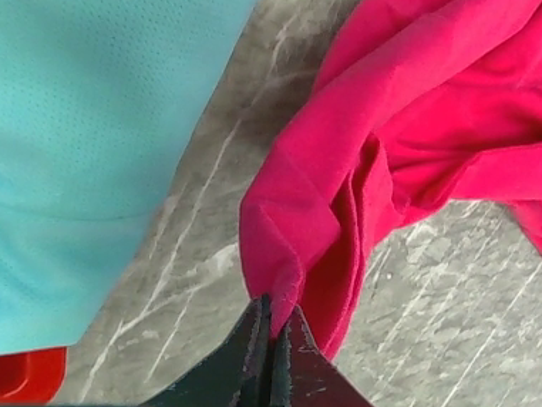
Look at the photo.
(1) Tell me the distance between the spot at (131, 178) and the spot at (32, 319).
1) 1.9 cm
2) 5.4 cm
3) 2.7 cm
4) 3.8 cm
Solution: 2
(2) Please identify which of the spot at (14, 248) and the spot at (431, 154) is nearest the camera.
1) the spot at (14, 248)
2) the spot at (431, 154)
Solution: 1
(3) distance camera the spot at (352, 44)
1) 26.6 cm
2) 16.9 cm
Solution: 1
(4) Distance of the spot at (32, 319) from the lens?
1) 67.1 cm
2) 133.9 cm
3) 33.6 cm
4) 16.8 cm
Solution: 4
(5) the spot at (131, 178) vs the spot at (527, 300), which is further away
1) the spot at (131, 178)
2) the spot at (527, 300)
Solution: 2
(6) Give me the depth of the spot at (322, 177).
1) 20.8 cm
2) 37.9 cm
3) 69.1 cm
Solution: 1
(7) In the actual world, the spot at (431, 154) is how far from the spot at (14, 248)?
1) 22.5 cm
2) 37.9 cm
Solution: 1
